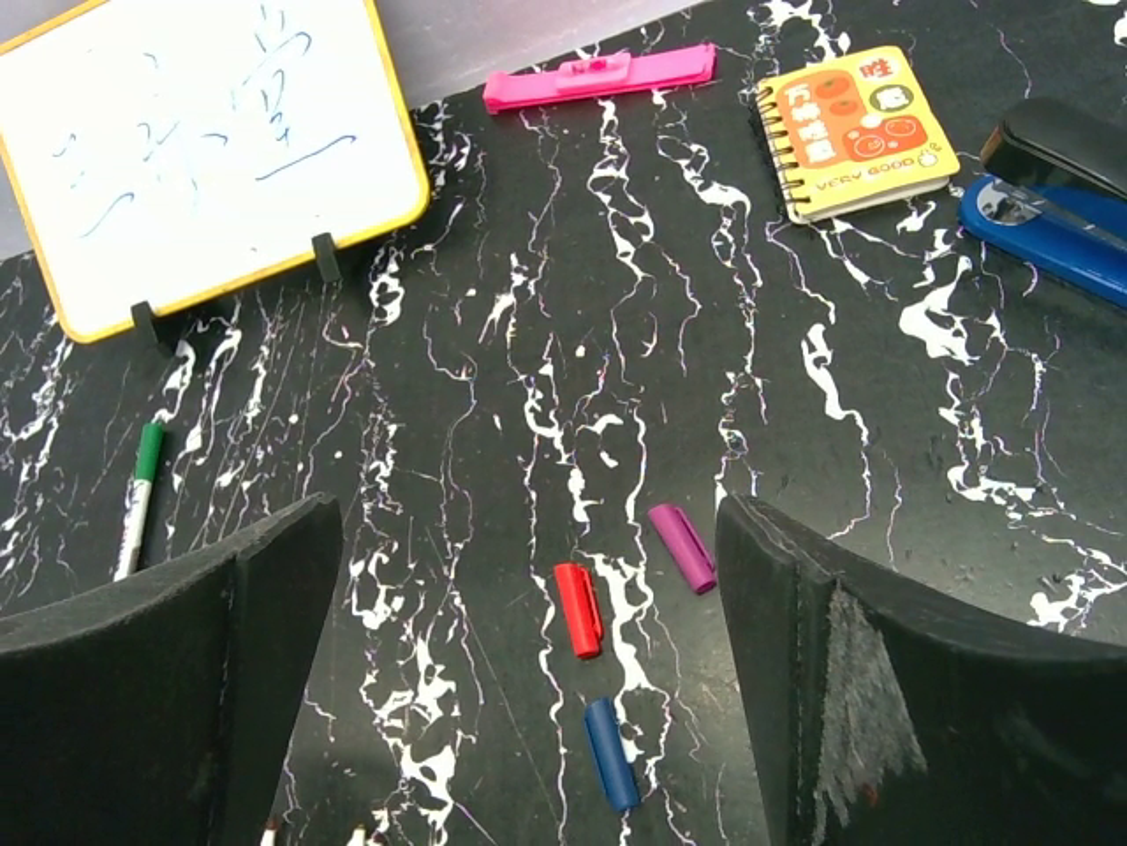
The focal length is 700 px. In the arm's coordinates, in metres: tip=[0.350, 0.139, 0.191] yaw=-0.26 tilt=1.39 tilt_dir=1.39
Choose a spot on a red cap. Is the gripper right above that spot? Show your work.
Red cap: pixel (573, 580)
Where the gripper would land: (691, 650)
Offset right in the picture ≈ -0.049 m
Offset up in the picture ≈ 0.032 m
Picture right, in the arm's axes = (cos(yaw), sin(yaw)) = (cos(-0.26), sin(-0.26)) = (0.966, -0.257)
Picture up, in the arm's axes = (-sin(yaw), cos(yaw)) = (0.257, 0.966)
Move = offset right × picture right + offset up × picture up = -0.049 × (0.966, -0.257) + 0.032 × (0.257, 0.966) = (-0.039, 0.044) m
Goal = tip + move = (0.350, 0.139) + (-0.039, 0.044) = (0.311, 0.183) m
Distance to move = √((-0.039)² + 0.044²) = 0.059 m
Lined up (within 0.02 m)? 0.059 ≥ 0.02, so no
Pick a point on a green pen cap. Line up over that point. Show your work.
Green pen cap: pixel (154, 432)
Where the gripper would land: (691, 650)
Offset right in the picture ≈ -0.339 m
Offset up in the picture ≈ 0.161 m
Picture right, in the arm's axes = (cos(yaw), sin(yaw)) = (cos(-0.26), sin(-0.26)) = (0.966, -0.257)
Picture up, in the arm's axes = (-sin(yaw), cos(yaw)) = (0.257, 0.966)
Move = offset right × picture right + offset up × picture up = -0.339 × (0.966, -0.257) + 0.161 × (0.257, 0.966) = (-0.286, 0.243) m
Goal = tip + move = (0.350, 0.139) + (-0.286, 0.243) = (0.064, 0.382) m
Distance to move = √((-0.286)² + 0.243²) = 0.375 m
Already lined up (within 0.02 m)? 0.375 ≥ 0.02, so no
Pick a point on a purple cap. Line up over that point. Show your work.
Purple cap: pixel (671, 520)
Where the gripper would land: (691, 650)
Offset right in the picture ≈ -0.001 m
Offset up in the picture ≈ 0.055 m
Picture right, in the arm's axes = (cos(yaw), sin(yaw)) = (cos(-0.26), sin(-0.26)) = (0.966, -0.257)
Picture up, in the arm's axes = (-sin(yaw), cos(yaw)) = (0.257, 0.966)
Move = offset right × picture right + offset up × picture up = -0.001 × (0.966, -0.257) + 0.055 × (0.257, 0.966) = (0.013, 0.053) m
Goal = tip + move = (0.350, 0.139) + (0.013, 0.053) = (0.363, 0.192) m
Distance to move = √(0.013² + 0.053²) = 0.055 m
Already lined up (within 0.02 m)? 0.055 ≥ 0.02, so no
